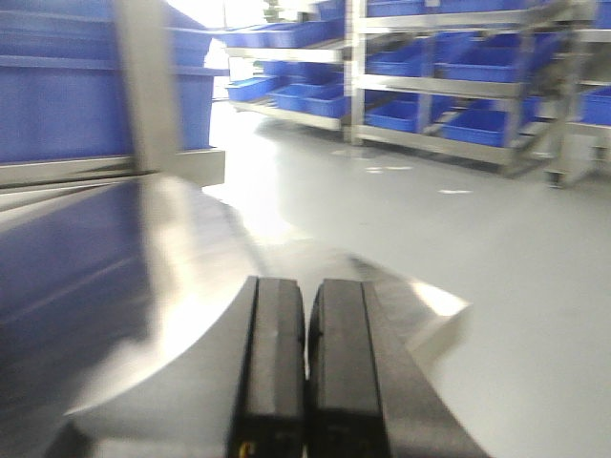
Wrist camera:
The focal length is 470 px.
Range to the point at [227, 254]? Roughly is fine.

roughly 52 centimetres

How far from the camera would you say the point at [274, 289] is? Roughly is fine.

roughly 11 centimetres

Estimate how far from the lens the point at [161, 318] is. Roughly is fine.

roughly 41 centimetres

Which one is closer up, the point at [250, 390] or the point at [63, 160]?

the point at [250, 390]

